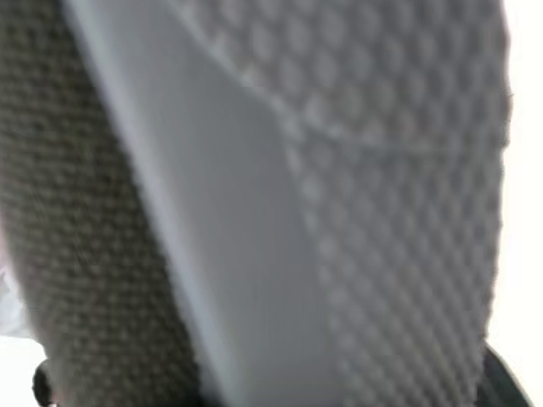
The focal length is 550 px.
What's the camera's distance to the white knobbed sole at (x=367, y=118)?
Approx. 57 mm.
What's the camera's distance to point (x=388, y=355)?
Approx. 67 mm.
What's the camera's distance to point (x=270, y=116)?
Approx. 54 mm.
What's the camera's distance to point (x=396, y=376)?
Approx. 68 mm.
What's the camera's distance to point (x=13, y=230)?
Approx. 67 mm.
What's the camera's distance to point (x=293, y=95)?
Approx. 54 mm.
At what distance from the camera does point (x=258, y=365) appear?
Approx. 64 mm.
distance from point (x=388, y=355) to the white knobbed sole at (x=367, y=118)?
Approx. 29 mm.
